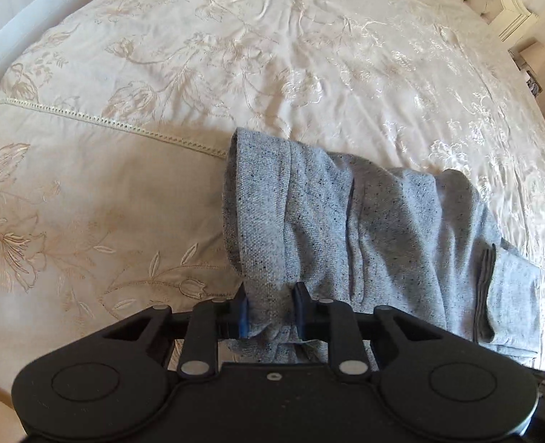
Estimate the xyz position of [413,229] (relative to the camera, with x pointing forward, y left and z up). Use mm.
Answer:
(193, -113, -6)

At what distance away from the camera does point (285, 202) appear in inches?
6.68

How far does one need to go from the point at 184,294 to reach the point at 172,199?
0.079 m

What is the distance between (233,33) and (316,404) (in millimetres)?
393

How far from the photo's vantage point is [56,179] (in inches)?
7.38

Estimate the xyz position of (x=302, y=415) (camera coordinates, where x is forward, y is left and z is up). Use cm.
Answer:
(4.5, -0.6, -4.0)

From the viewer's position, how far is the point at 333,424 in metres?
0.042

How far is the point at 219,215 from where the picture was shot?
21.4 cm

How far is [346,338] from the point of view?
7.4 centimetres

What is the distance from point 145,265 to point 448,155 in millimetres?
410

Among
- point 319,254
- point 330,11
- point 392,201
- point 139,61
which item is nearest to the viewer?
point 319,254

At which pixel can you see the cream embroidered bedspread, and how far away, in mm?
(128, 192), 209 mm

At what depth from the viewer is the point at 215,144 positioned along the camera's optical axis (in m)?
0.236

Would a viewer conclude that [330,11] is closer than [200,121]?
No

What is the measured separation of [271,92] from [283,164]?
13.8 centimetres

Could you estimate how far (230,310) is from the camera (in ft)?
0.333

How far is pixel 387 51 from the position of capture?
402 millimetres

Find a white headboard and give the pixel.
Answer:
(514, 12)

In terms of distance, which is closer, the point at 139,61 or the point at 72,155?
the point at 72,155
